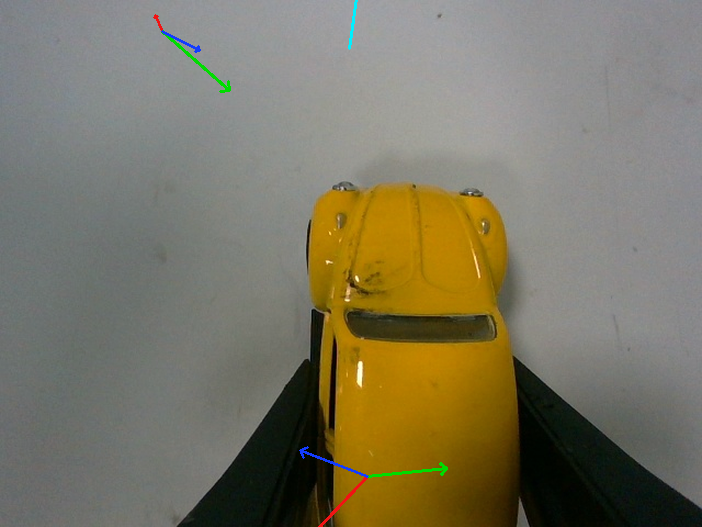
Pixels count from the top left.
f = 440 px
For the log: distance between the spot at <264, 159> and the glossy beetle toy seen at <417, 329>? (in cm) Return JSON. {"estimate_cm": 8.1}
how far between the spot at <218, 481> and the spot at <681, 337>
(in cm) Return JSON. {"estimate_cm": 14.0}
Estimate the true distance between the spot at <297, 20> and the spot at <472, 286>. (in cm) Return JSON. {"estimate_cm": 11.7}
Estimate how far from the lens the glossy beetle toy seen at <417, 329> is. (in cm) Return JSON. {"estimate_cm": 8.3}
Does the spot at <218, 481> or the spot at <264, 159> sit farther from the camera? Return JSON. {"estimate": "spot at <264, 159>"}
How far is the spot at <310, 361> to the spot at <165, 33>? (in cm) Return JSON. {"estimate_cm": 12.3}
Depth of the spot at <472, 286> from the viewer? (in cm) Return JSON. {"estimate_cm": 9.0}
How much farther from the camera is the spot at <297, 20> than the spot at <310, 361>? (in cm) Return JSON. {"estimate_cm": 5.2}
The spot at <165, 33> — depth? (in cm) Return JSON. {"estimate_cm": 14.6}
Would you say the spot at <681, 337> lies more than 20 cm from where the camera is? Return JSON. {"estimate": false}
